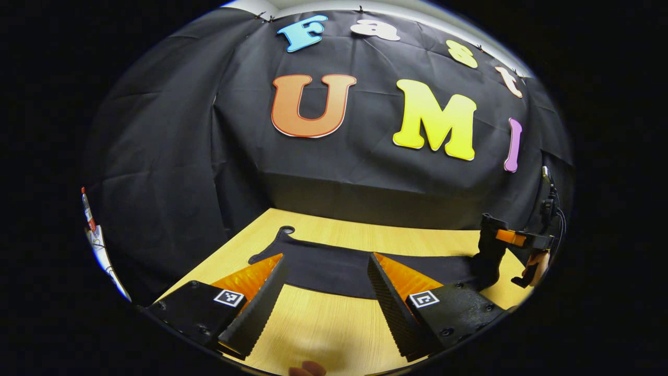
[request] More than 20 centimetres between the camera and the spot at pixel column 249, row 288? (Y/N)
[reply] N
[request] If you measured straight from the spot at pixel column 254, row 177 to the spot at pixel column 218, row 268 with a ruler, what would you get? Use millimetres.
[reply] 447 millimetres
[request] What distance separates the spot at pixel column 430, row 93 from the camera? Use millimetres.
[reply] 436 millimetres
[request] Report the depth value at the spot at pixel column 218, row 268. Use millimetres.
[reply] 293 millimetres
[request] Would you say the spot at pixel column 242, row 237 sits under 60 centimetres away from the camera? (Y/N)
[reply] Y
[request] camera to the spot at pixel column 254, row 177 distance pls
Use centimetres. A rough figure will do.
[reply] 64 centimetres
